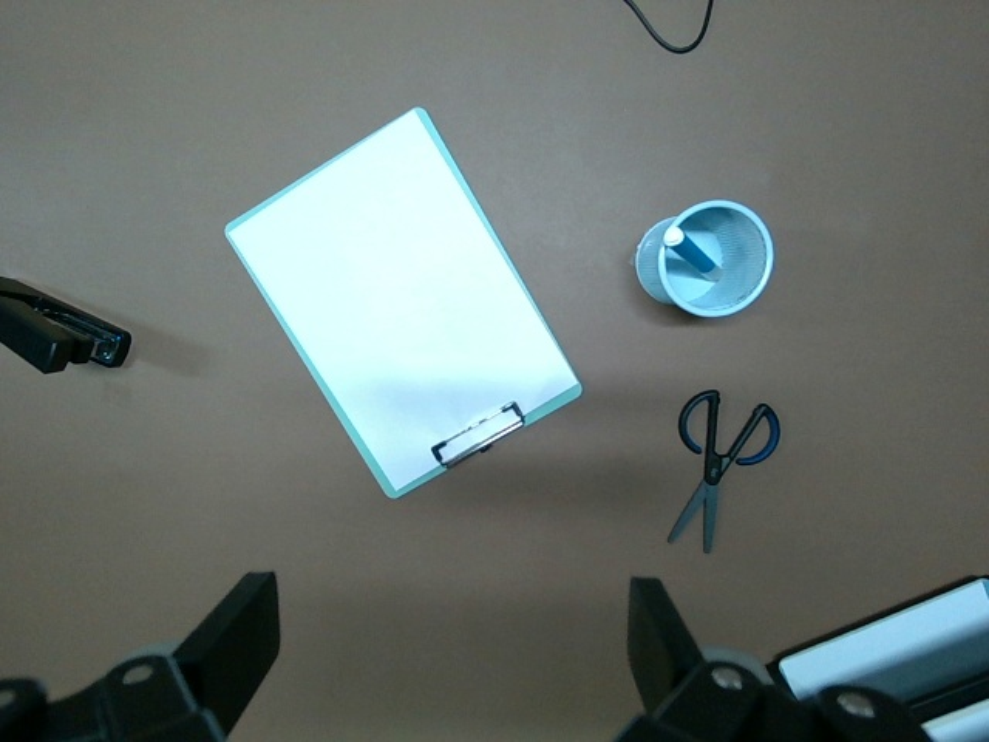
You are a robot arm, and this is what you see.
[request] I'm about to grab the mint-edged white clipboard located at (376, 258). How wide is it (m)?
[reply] I'd put it at 0.219 meters.
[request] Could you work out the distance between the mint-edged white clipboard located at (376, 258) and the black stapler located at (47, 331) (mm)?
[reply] Estimated: 284 millimeters.
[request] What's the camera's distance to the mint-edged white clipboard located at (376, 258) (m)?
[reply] Around 0.566 meters.
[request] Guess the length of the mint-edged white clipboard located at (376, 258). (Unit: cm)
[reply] Somewhere around 30.7 centimeters.
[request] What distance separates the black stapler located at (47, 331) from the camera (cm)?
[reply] 50.1 centimeters, roughly.
